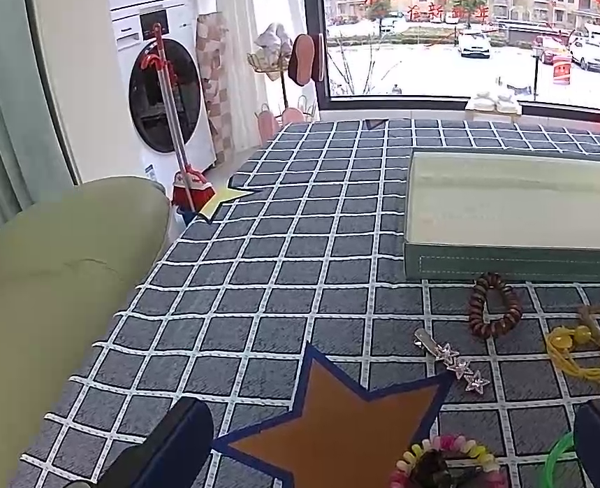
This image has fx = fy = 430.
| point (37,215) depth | 0.756 meters. |
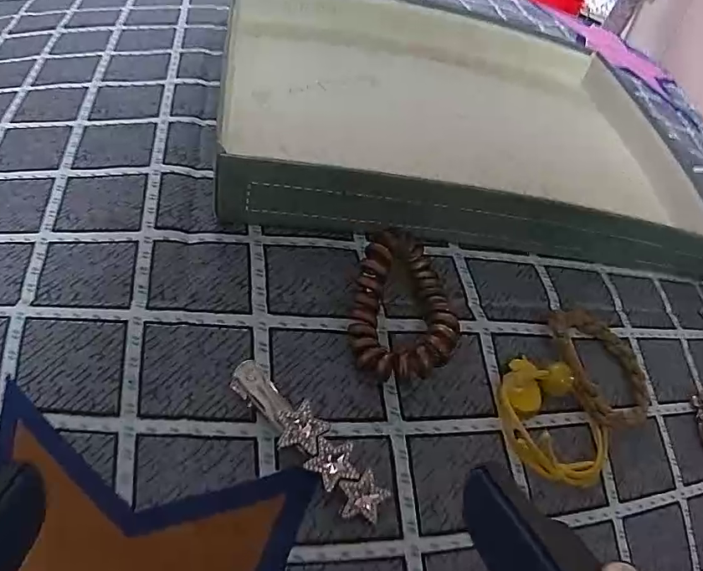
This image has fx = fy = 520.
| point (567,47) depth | 0.359 meters. |
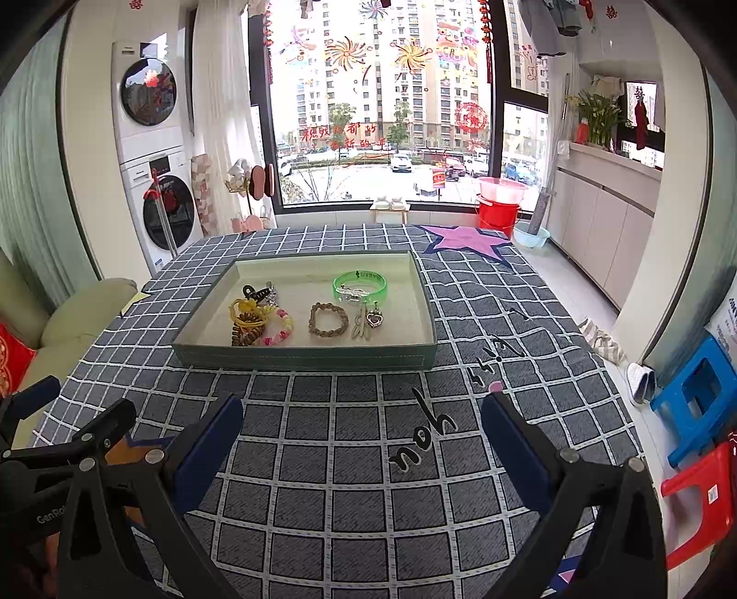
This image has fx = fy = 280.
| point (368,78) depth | 1.514 meters. |
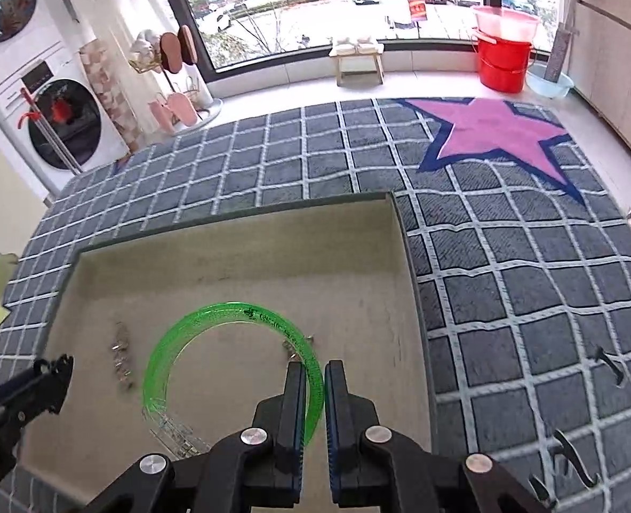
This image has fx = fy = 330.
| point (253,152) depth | 0.338 meters. |
